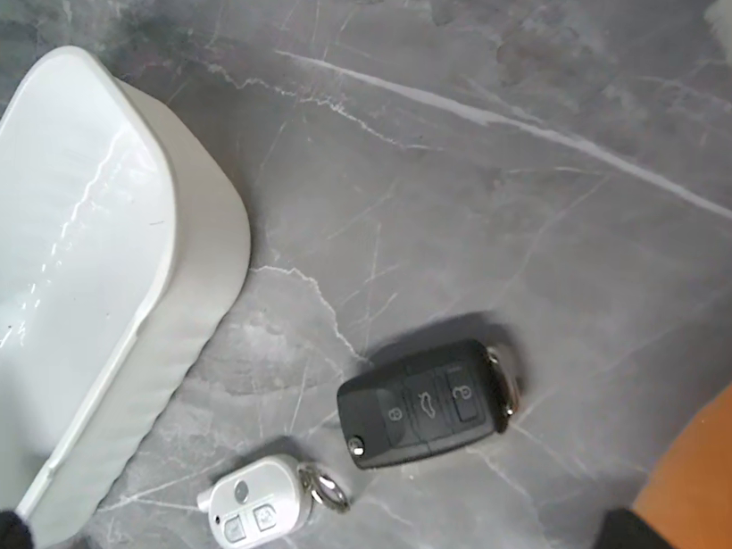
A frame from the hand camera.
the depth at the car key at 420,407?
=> about 21.7 cm
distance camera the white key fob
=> about 25.4 cm
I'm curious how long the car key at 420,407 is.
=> about 6.6 cm
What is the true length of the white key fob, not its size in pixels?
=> about 5.5 cm
